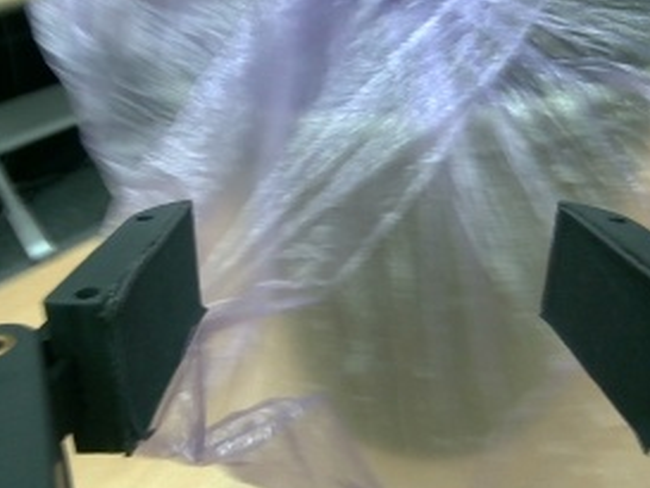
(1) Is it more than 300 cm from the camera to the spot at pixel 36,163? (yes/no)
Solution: No.
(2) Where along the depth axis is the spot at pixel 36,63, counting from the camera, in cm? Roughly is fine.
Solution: Approx. 180 cm.
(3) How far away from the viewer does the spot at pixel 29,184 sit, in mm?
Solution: Approx. 1942 mm.
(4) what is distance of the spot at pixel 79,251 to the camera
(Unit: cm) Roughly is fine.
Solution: Approx. 47 cm.
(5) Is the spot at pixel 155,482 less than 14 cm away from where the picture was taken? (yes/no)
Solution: No.
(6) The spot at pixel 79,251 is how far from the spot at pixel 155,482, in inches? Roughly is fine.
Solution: Approx. 10 in.
